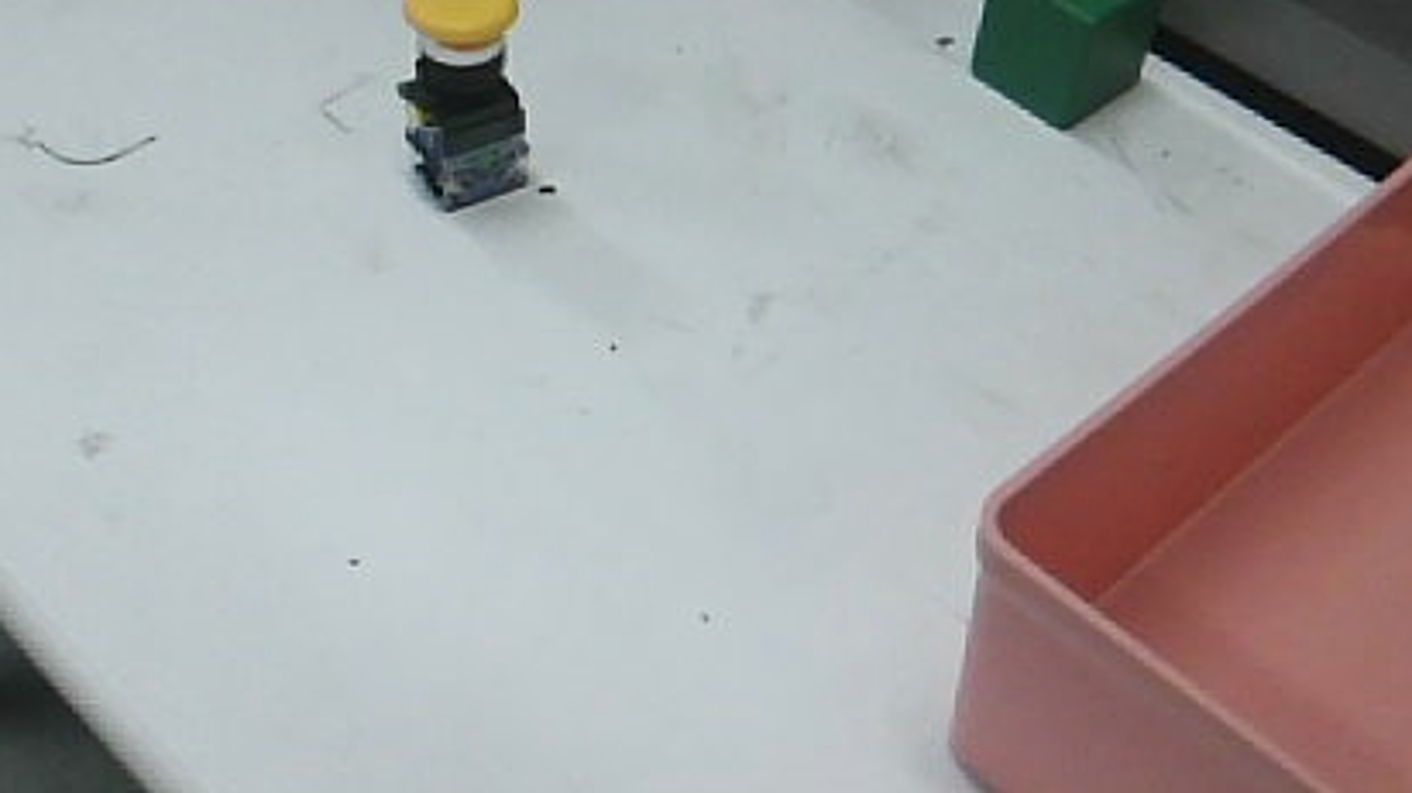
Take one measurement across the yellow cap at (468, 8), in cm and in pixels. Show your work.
Physical size ~ 3.6 cm
Edge pixels: (407, 8), (517, 8)
Size in pixels = 517 - 407 = 110 px
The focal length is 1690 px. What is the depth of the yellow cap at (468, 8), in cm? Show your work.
Distance from the camera = focal length * physical size / size in pixels = 1690 * 3.6 / 110 = 55.3 cm
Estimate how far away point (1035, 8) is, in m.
0.63
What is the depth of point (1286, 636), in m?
0.51
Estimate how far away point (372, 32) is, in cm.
66.9
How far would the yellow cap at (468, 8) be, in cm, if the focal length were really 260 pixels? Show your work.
Distance from the camera = focal length * physical size / size in pixels = 260 * 3.6 / 110 = 8.5 cm
